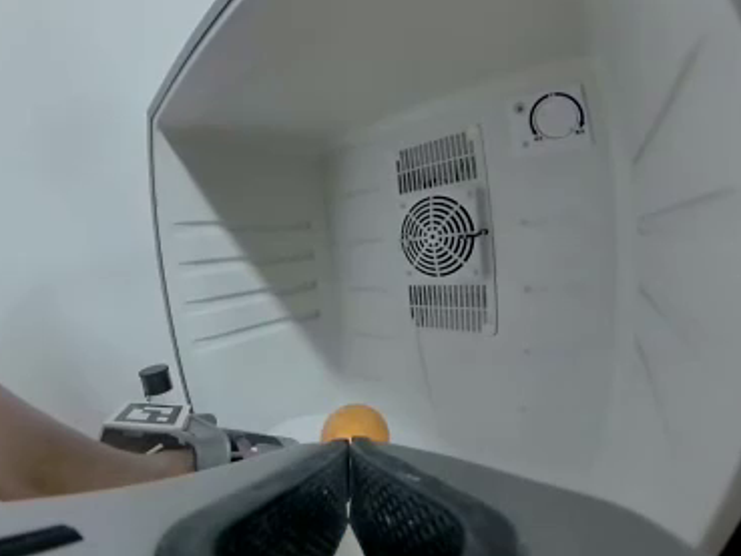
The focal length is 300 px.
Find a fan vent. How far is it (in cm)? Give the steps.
Position in the image: (442, 233)
Opposite edges: (410, 208), (465, 263)
Span in the image = √((465 - 410)² + (263 - 208)²) = 78 px
Physical span ≈ 7.8 cm
Distance = focal length · physical span / span in the image = 300 · 7.8 / 78 = 30.0 cm
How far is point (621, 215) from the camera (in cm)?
17.9
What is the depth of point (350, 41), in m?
0.168
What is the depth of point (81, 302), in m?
0.412
